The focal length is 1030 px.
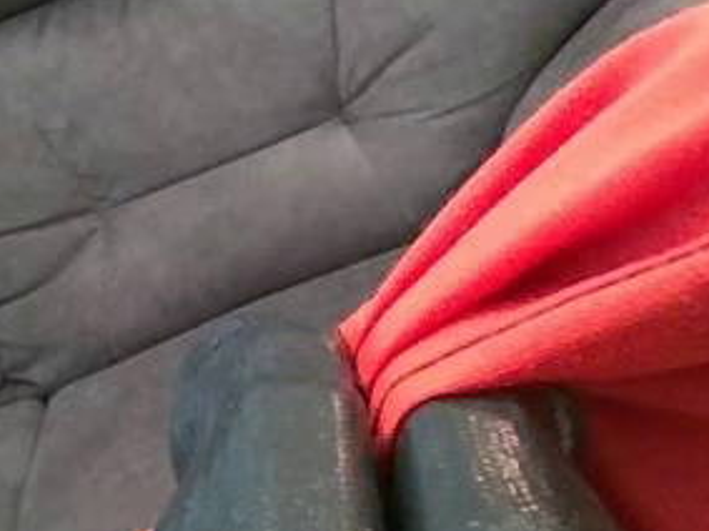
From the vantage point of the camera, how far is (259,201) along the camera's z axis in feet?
2.930

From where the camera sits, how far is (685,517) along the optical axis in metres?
0.090

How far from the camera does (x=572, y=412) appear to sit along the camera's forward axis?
0.266ft

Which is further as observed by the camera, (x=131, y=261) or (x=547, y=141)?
(x=131, y=261)

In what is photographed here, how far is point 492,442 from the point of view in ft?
0.227

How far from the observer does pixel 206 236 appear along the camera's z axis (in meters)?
0.892

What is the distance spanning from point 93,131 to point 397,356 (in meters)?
0.844

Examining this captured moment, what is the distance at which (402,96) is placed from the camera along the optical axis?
0.898 meters

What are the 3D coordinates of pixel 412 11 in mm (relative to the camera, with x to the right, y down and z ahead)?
(48, -219, 889)

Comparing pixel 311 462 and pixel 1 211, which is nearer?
pixel 311 462

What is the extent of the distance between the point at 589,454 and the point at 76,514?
687 millimetres

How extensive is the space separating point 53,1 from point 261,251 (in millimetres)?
287

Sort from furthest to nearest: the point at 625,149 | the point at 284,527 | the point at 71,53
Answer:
the point at 71,53, the point at 625,149, the point at 284,527

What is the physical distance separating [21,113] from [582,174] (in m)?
0.868

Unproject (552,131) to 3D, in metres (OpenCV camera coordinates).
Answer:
(0.018, -0.012, 0.093)

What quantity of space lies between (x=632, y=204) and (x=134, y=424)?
2.449 feet

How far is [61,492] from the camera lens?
2.461ft

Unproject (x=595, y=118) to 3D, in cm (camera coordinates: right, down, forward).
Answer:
(2.0, -1.2, 8.9)

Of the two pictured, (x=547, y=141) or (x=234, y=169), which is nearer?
(x=547, y=141)

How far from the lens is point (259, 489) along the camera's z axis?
63 mm

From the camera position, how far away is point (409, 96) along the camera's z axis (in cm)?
89.8

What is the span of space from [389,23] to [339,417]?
0.847m

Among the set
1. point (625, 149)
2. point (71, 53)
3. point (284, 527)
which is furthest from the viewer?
point (71, 53)
